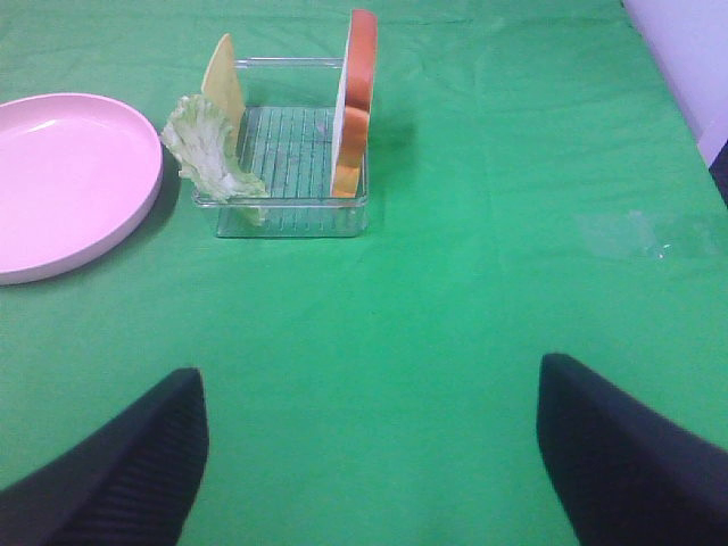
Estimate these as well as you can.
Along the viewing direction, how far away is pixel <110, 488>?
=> 7.8 cm.
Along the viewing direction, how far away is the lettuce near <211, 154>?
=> 43.7 cm.
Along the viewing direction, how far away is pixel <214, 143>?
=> 44.9 cm.
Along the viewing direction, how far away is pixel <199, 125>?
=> 43.6 cm.
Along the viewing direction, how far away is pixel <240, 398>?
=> 37.0 cm.
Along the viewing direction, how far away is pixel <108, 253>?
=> 44.3 cm.
